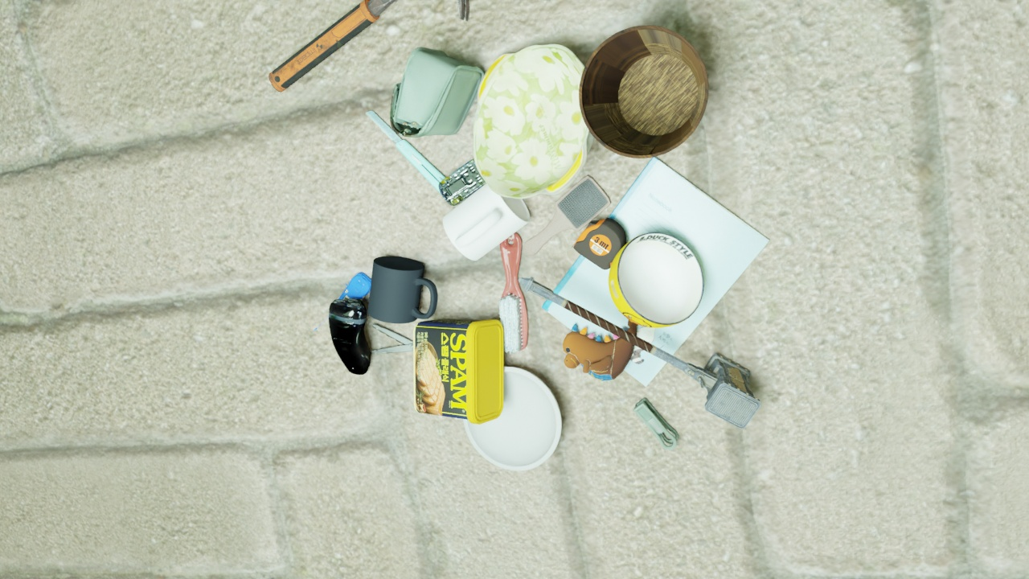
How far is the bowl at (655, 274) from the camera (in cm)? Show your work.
Edges: (608, 280), (703, 280)
True size ~ 11.8 cm
Size in pixels = 703 - 608 = 95 px
Focal length ~ 740 px
Distance from the camera = focal length * true size / size in pixels = 740 * 11.8 / 95 = 91.9 cm
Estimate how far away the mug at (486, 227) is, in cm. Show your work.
Edges: (455, 248), (521, 200)
True size ~ 10.7 cm
Size in pixels = sqrt((521 - 455)**2 + (248 - 200)**2) = 82 px
Distance from the camera = focal length * true size / size in pixels = 740 * 10.7 / 82 = 96.6 cm
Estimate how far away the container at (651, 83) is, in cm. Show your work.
Edges: (642, 25), (642, 158)
True size ~ 15.0 cm
Size in pixels = 158 - 25 = 133 px
Distance from the camera = focal length * true size / size in pixels = 740 * 15.0 / 133 = 83.5 cm
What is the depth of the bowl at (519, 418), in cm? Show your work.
Edges: (545, 382), (487, 461)
True size ~ 13.8 cm
Size in pixels = sqrt((545 - 487)**2 + (461 - 382)**2) = 98 px
Distance from the camera = focal length * true size / size in pixels = 740 * 13.8 / 98 = 104.2 cm
